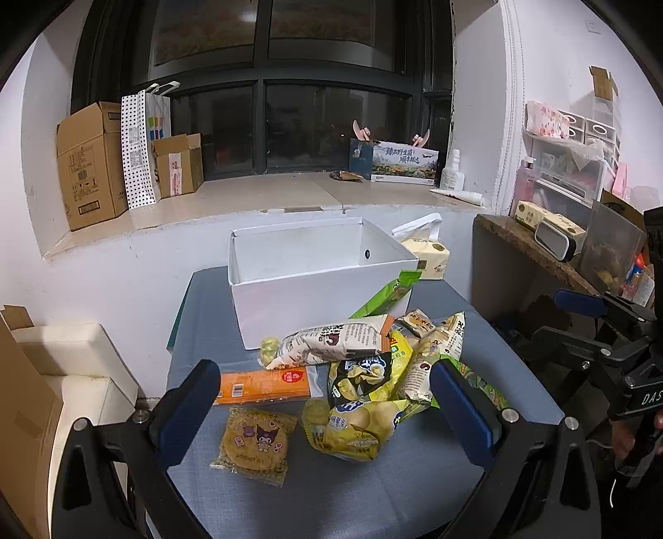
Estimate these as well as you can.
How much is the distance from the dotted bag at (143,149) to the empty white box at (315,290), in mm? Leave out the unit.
735
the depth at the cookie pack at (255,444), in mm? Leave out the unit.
236
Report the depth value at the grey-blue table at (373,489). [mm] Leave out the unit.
208
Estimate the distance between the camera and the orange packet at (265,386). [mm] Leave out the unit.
294
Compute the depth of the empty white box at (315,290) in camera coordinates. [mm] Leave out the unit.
353
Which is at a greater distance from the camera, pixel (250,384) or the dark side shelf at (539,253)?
dark side shelf at (539,253)
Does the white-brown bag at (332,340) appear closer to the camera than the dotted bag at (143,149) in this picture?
yes
